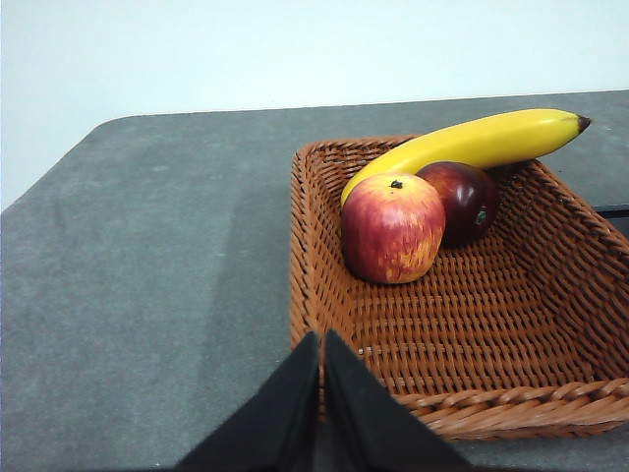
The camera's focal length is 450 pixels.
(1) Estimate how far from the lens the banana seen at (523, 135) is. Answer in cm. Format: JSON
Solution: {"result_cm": 33.5}
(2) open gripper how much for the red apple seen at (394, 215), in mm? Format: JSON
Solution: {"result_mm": 67}
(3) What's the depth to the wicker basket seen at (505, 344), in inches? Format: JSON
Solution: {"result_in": 10.5}
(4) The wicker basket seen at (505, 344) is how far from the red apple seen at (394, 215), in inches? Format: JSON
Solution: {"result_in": 4.0}
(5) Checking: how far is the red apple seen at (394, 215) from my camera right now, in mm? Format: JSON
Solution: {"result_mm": 278}
